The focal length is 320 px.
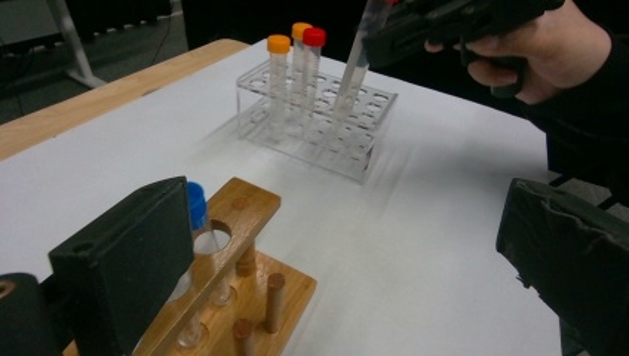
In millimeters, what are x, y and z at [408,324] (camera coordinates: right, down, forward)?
(68, 106, 233)

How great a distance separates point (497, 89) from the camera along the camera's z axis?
279mm

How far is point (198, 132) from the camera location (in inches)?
14.81

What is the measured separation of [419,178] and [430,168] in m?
0.029

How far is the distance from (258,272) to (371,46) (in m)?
0.178

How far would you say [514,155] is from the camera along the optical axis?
1.343 feet

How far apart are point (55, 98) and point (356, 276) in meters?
1.785

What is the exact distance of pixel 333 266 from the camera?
0.263 m

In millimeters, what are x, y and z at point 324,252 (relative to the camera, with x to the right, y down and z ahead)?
(8, 63, 272)

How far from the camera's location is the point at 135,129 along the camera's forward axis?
36.8cm

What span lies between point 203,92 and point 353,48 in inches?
11.04

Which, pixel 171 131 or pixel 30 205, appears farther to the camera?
pixel 171 131

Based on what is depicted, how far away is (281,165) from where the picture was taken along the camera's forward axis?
0.348 meters

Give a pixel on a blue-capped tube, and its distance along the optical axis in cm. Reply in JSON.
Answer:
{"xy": [196, 203], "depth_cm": 13.9}

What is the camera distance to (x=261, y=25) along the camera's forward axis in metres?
1.282

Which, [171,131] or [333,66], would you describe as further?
[333,66]

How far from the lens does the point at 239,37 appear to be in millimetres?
1429

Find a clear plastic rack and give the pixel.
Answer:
(319,134)
